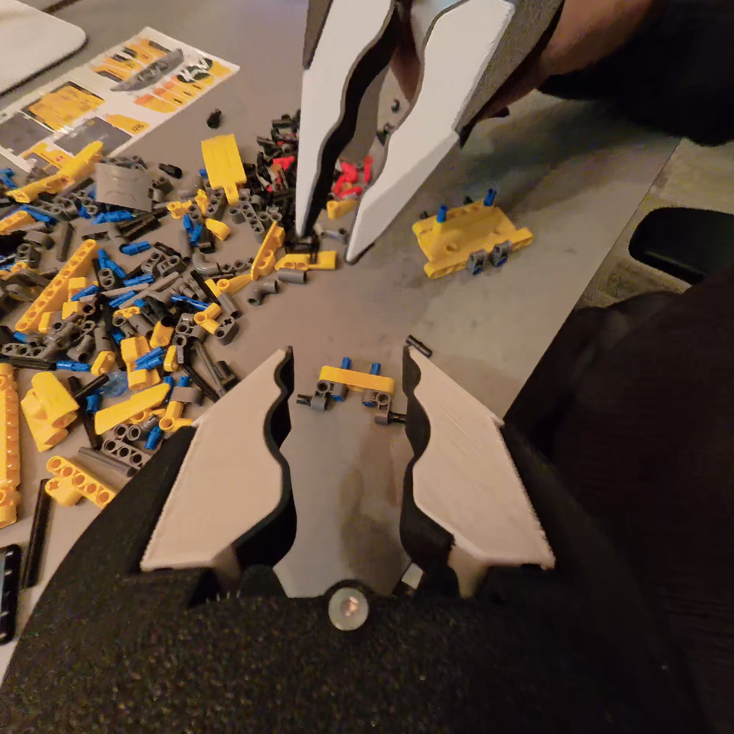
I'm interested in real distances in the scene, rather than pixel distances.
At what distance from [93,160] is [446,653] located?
14.29 inches

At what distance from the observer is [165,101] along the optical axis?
0.987 ft

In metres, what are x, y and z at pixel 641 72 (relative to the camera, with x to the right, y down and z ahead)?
(0.171, -0.183, 0.238)

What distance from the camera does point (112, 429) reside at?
0.169 meters

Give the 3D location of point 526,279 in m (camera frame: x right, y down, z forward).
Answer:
(0.095, -0.052, 0.218)

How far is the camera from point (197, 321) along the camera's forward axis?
19.5cm

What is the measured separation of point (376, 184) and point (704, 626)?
0.213 meters

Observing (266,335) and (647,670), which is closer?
(647,670)

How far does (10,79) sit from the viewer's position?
1.020 feet

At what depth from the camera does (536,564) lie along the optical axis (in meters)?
0.062

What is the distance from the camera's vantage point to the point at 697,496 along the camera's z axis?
0.499ft

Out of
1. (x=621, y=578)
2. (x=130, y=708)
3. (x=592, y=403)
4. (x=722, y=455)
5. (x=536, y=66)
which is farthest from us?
(x=592, y=403)

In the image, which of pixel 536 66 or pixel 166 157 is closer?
pixel 536 66

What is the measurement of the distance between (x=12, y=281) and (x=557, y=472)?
350 mm

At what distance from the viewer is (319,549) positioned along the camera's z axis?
151mm

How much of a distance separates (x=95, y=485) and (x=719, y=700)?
26.3 centimetres

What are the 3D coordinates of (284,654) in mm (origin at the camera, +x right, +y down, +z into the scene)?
(-11, 39, 44)

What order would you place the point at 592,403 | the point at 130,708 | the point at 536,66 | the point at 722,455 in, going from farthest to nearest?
the point at 592,403 > the point at 536,66 > the point at 722,455 > the point at 130,708

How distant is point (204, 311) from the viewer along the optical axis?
0.198 meters

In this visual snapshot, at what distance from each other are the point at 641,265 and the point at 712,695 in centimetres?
133.2

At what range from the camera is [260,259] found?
21.4 cm

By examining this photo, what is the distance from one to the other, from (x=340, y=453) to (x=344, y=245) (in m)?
0.135

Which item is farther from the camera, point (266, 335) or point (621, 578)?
point (266, 335)
